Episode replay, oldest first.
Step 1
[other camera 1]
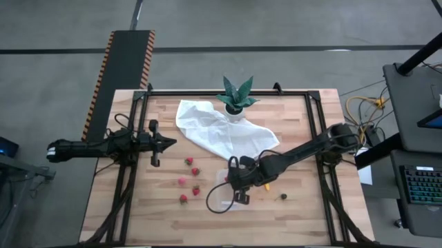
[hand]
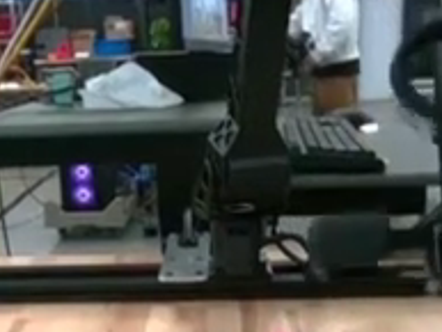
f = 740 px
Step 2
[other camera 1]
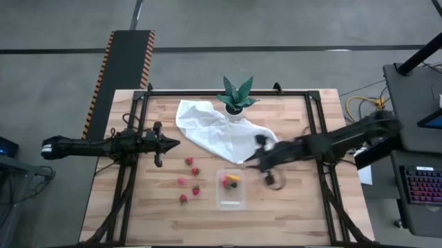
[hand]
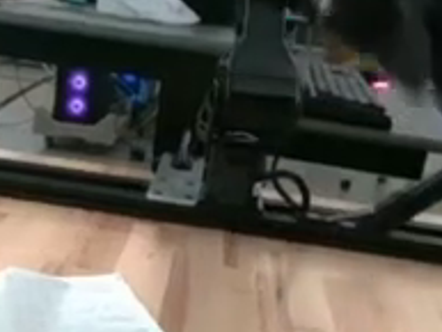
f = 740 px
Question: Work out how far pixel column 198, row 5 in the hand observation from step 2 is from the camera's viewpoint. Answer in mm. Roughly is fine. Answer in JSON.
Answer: {"answer_mm": 1261}

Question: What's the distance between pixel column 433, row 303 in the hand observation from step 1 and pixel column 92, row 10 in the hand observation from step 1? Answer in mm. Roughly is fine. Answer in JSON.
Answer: {"answer_mm": 4003}

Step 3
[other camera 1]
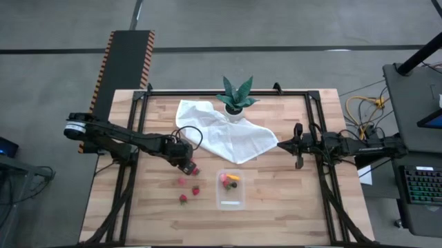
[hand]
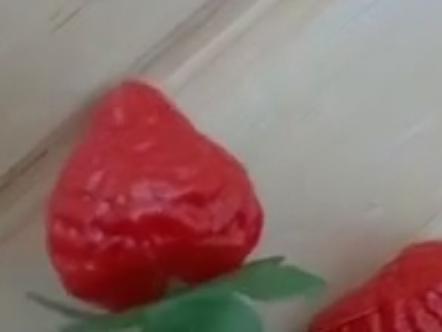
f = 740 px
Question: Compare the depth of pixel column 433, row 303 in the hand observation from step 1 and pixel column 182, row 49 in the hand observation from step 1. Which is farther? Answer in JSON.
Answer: {"answer": "pixel column 182, row 49 in the hand observation from step 1"}

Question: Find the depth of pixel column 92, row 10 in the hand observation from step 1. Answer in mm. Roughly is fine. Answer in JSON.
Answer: {"answer_mm": 4468}

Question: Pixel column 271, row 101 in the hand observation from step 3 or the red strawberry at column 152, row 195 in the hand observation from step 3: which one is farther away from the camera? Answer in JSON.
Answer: {"answer": "pixel column 271, row 101 in the hand observation from step 3"}

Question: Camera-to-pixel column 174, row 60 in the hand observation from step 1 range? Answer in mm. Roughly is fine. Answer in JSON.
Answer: {"answer_mm": 1314}

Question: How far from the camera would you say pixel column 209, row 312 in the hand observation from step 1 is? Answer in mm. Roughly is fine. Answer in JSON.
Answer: {"answer_mm": 712}

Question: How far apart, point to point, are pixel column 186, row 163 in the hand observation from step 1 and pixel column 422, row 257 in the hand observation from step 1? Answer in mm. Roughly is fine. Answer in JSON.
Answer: {"answer_mm": 668}

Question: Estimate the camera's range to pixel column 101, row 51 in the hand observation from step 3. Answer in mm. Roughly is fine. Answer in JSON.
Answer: {"answer_mm": 131}

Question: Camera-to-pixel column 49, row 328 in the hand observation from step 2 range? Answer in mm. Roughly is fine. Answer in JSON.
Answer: {"answer_mm": 473}

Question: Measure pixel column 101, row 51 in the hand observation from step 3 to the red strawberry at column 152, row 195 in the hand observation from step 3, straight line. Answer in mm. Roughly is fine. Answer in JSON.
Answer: {"answer_mm": 41}

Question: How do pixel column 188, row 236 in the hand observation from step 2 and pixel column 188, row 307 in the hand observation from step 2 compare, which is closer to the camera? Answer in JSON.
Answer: {"answer": "pixel column 188, row 307 in the hand observation from step 2"}

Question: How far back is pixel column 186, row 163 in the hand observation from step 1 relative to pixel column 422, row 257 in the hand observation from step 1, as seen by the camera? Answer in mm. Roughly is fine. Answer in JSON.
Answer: {"answer_mm": 648}

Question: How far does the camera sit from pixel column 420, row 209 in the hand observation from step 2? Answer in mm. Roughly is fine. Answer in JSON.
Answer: {"answer_mm": 763}

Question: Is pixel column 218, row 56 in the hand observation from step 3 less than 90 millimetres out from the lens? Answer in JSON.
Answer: {"answer": false}

